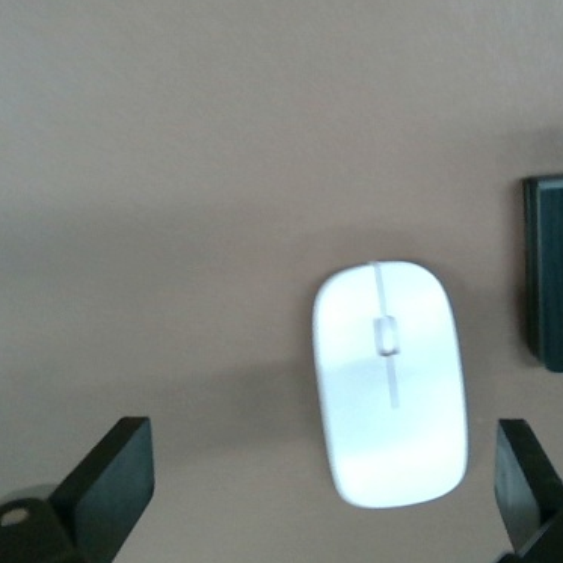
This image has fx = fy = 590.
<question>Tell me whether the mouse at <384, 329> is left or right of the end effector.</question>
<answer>right</answer>
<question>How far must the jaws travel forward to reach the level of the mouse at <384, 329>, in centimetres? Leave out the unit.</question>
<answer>7.0</answer>
